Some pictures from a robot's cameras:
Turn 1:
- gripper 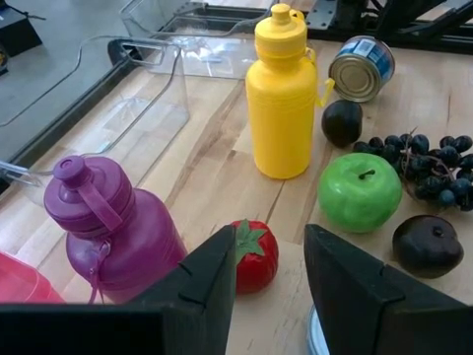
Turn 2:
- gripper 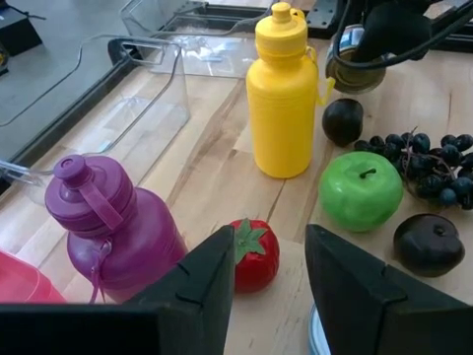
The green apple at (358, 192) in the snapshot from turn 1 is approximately eight centimetres in width.
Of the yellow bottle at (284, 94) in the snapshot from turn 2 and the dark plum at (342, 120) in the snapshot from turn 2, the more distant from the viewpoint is the dark plum.
